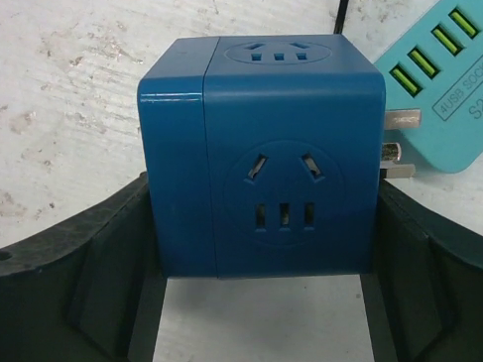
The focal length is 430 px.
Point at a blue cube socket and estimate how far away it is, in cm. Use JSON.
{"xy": [263, 105], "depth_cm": 10.0}
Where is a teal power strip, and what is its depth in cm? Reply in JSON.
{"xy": [470, 63], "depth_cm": 15.2}
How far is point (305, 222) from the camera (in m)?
0.11
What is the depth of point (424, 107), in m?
0.15
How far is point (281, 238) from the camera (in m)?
0.11
